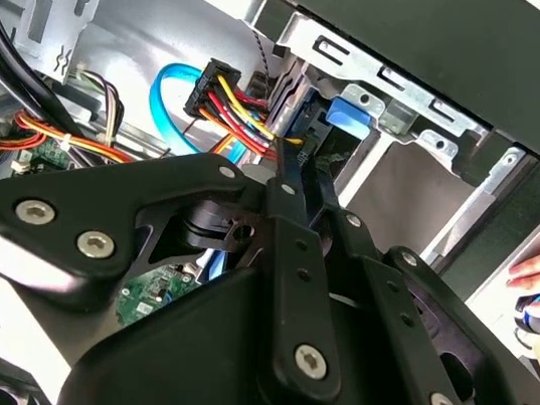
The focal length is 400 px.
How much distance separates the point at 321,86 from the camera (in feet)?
0.50

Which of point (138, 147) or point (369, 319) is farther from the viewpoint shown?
point (138, 147)

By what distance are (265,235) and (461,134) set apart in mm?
91

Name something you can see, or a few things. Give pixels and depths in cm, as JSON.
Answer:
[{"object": "blue rail", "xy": [351, 115], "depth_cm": 14.8}]

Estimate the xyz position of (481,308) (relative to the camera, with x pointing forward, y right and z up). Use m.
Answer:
(0.398, 0.210, -0.105)

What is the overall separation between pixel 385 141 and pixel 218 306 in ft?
0.36

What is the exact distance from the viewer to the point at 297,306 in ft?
0.24

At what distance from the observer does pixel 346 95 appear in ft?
0.49

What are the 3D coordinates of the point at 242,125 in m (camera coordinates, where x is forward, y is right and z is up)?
(0.167, -0.011, 0.033)

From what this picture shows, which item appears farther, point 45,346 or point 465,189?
point 465,189

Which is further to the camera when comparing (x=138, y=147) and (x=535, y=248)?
(x=535, y=248)

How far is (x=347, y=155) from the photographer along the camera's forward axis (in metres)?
0.16

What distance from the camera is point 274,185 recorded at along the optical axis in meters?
0.12

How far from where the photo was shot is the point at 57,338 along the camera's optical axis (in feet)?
0.21

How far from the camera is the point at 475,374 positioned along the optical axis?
0.09m

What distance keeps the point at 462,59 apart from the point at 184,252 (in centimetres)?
10.7

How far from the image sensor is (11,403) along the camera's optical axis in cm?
34.0
